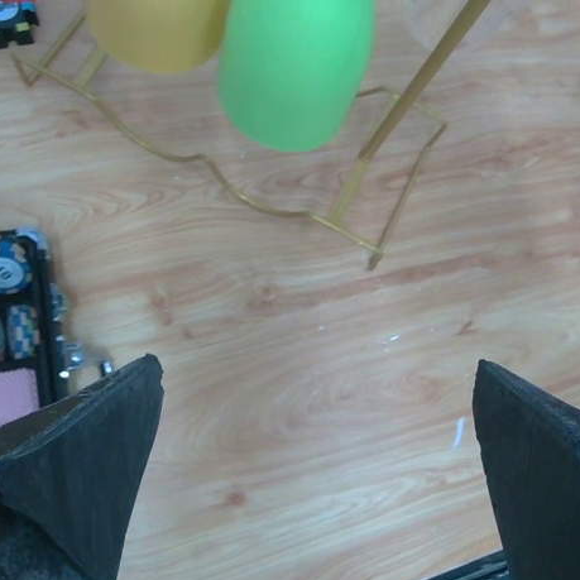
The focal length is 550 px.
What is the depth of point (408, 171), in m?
0.543
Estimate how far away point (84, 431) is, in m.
0.100
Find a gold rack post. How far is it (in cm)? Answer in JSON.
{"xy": [404, 100], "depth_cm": 38.6}
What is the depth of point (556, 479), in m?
0.098
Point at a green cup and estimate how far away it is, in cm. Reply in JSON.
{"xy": [296, 49], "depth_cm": 25.8}
